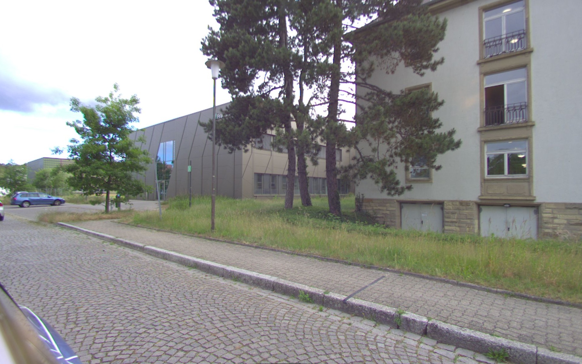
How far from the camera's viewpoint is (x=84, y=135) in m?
17.6

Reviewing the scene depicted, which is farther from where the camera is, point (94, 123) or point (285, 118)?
point (94, 123)

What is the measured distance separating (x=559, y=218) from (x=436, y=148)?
709 cm

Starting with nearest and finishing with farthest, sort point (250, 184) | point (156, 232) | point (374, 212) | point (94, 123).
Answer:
point (156, 232), point (94, 123), point (374, 212), point (250, 184)

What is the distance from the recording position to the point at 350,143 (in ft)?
36.5

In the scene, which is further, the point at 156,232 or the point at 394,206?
the point at 394,206

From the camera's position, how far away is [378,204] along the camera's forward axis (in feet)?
63.6

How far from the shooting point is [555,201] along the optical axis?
1389 cm

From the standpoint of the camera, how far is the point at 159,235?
398 inches

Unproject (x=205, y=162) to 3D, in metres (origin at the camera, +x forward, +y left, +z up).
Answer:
(32.51, 8.71, 1.91)

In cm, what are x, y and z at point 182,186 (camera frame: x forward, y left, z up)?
(3529, 1218, -60)

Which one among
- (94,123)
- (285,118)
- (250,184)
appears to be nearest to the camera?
(285,118)

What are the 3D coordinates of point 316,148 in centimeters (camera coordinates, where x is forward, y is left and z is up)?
(1139, -113, 118)

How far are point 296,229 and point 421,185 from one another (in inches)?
416

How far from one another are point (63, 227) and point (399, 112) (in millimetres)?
15358

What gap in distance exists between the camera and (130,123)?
57.8 feet

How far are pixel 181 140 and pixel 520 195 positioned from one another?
106ft

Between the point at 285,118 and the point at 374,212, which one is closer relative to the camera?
the point at 285,118

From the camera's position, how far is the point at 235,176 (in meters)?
29.1

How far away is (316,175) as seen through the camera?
37359 mm

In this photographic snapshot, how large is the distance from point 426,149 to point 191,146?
27667mm

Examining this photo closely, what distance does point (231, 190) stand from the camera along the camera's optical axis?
96.2 feet

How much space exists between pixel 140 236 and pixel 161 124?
106ft
